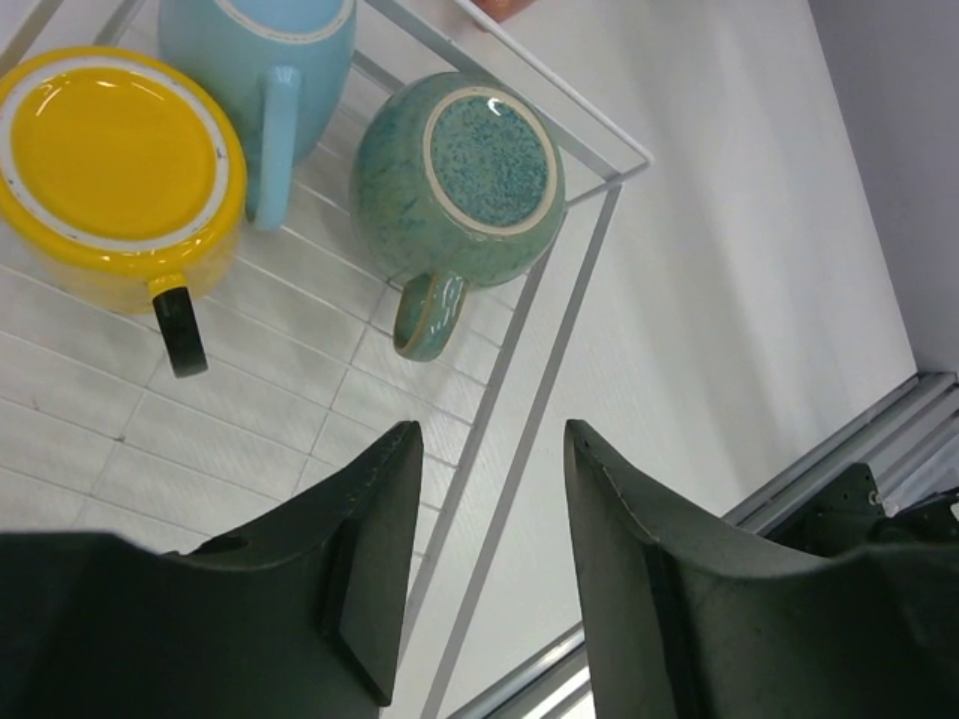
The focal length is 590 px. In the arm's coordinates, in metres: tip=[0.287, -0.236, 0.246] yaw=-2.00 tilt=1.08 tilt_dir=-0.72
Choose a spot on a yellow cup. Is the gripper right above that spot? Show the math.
Yellow cup: pixel (120, 158)
Going straight down, the gripper lands at: (319, 439)
Gap right in the image ≈ -0.097 m
Gap up in the image ≈ 0.097 m
Image right, in the arm's axes = (cos(yaw), sin(yaw)) = (cos(-2.00), sin(-2.00)) = (-0.416, -0.909)
Image up, in the arm's axes = (-sin(yaw), cos(yaw)) = (0.909, -0.416)
Move = gap right × image right + gap up × image up = -0.097 × (-0.416, -0.909) + 0.097 × (0.909, -0.416) = (0.129, 0.048) m
New position = tip + move = (0.287, -0.236) + (0.129, 0.048) = (0.416, -0.188) m
Length of the move = √(0.129² + 0.048²) = 0.138 m
Lined up (within 0.02 m)? 0.138 ≥ 0.02, so no
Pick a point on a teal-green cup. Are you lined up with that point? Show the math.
Teal-green cup: pixel (457, 158)
Going straight down, the gripper lands at: (319, 439)
Gap right in the image ≈ 0.032 m
Gap up in the image ≈ 0.126 m
Image right, in the arm's axes = (cos(yaw), sin(yaw)) = (cos(-2.00), sin(-2.00)) = (-0.416, -0.909)
Image up, in the arm's axes = (-sin(yaw), cos(yaw)) = (0.909, -0.416)
Move = gap right × image right + gap up × image up = 0.032 × (-0.416, -0.909) + 0.126 × (0.909, -0.416) = (0.101, -0.082) m
New position = tip + move = (0.287, -0.236) + (0.101, -0.082) = (0.388, -0.318) m
Length of the move = √(0.101² + (-0.082)²) = 0.130 m
Lined up (within 0.02 m)? 0.130 ≥ 0.02, so no
